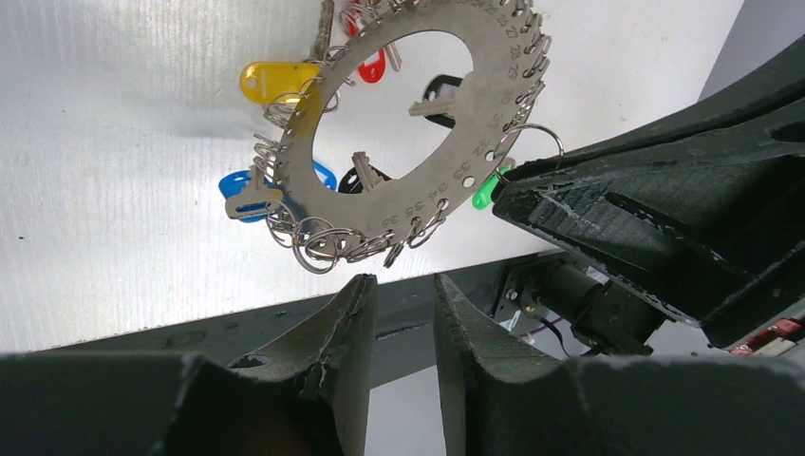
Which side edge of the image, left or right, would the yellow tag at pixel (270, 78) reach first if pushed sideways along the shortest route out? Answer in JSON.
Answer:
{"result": "left"}
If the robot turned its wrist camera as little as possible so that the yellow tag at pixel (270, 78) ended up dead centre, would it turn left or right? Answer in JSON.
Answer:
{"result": "left"}
